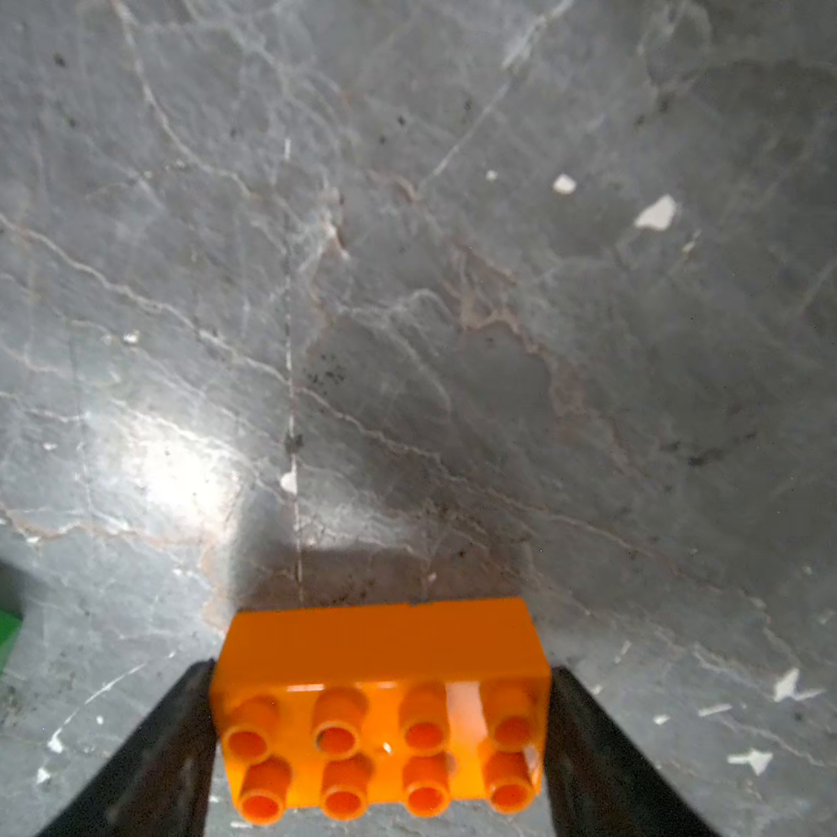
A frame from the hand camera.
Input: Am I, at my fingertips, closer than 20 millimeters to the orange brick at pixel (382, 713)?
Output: yes
